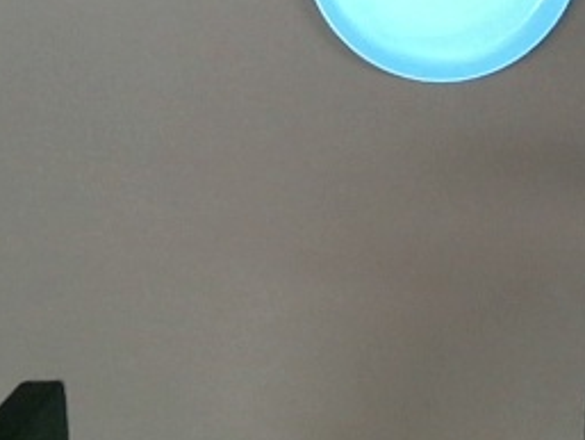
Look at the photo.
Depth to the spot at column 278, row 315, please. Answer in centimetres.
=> About 68.7 centimetres.
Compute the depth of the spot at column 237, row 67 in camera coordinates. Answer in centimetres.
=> About 62.3 centimetres.
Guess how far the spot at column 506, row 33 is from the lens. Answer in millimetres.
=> About 585 millimetres.
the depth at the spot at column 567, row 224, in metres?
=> About 0.637 metres.
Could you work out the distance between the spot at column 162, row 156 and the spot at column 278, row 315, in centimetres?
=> About 14.9 centimetres.
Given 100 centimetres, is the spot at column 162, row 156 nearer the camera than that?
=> Yes.
